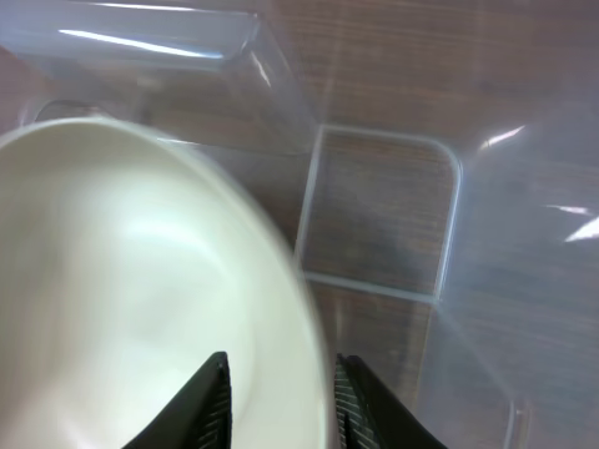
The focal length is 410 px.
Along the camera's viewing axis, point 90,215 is 18.7 centimetres out.
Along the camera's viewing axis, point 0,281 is 19.0 centimetres out.
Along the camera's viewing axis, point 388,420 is 6.2 centimetres out.
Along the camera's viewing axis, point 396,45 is 20.0 centimetres out.
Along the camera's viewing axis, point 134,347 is 20.0 centimetres out.
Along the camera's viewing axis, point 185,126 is 21.6 centimetres out.
